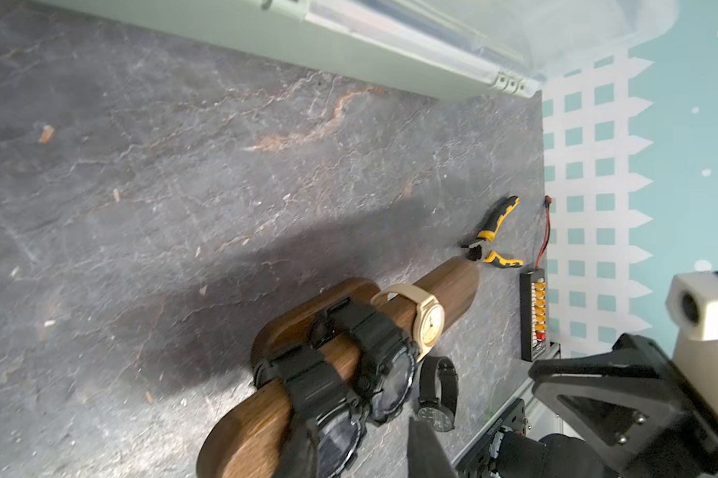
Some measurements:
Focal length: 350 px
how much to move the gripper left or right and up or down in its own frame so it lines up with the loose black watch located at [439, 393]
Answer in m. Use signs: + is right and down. +0.088, +0.225
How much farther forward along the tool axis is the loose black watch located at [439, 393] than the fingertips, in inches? 8.6
